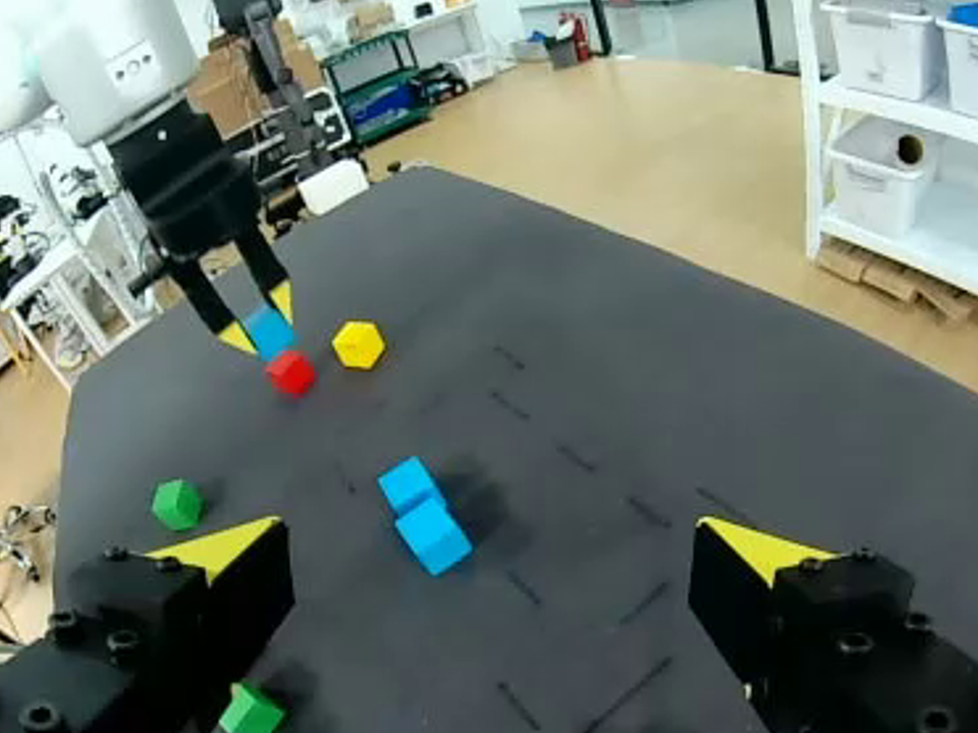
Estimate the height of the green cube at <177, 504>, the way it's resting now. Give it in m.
About 0.029 metres

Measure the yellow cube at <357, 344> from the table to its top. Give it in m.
About 0.030 metres

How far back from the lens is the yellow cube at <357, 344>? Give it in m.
About 0.487 metres

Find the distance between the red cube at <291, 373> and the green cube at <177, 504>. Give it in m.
About 0.164 metres

